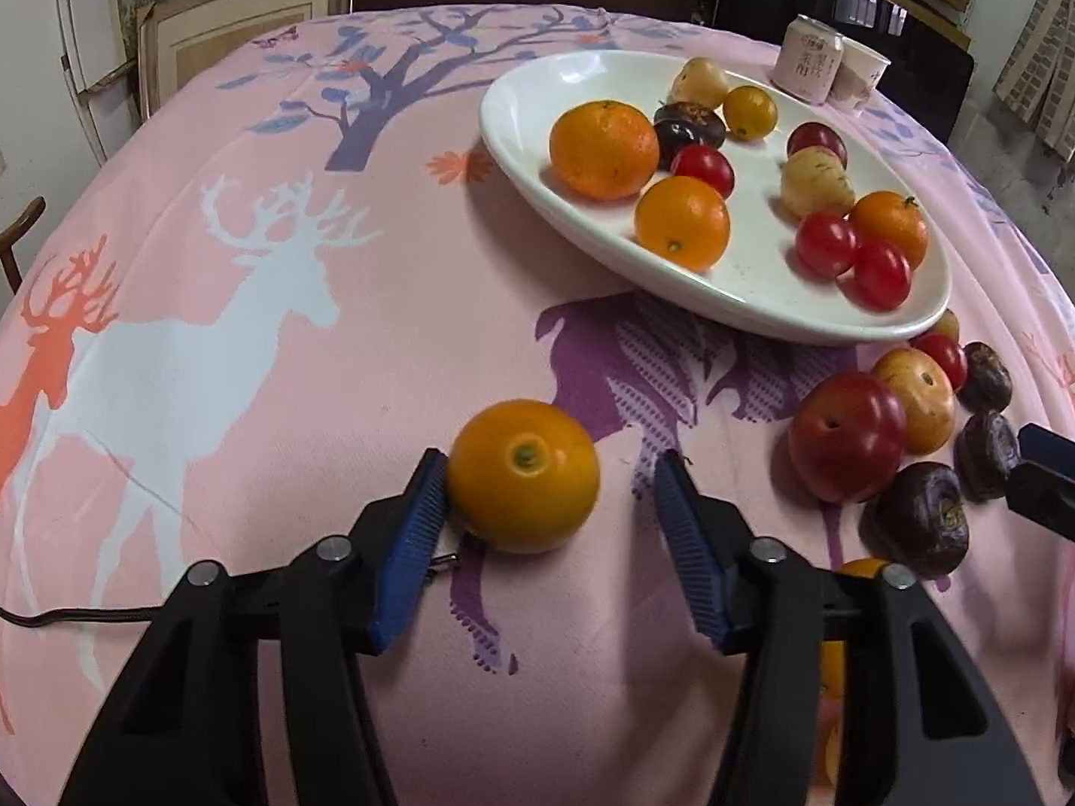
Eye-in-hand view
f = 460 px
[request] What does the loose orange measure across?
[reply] 3.5 cm
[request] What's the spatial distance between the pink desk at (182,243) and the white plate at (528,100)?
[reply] 19.0 cm
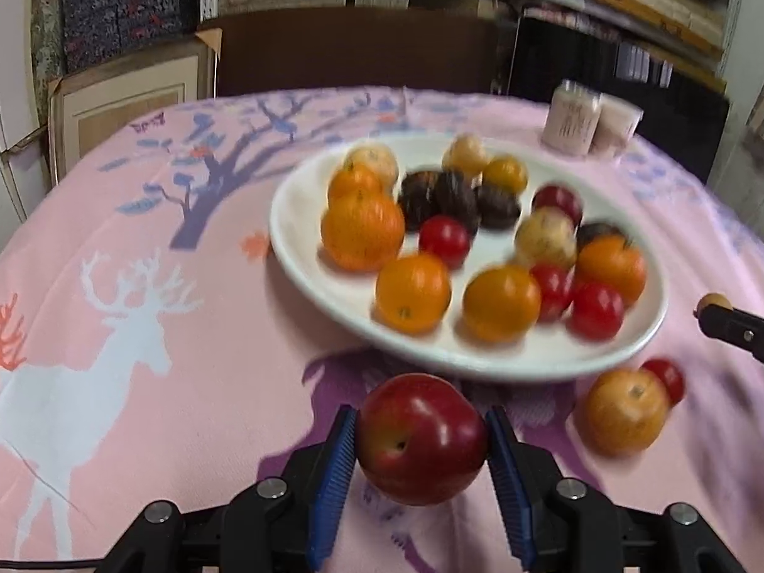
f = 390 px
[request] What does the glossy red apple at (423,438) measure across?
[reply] 4.0 cm
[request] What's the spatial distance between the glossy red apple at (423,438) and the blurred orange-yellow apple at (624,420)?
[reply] 10.1 cm
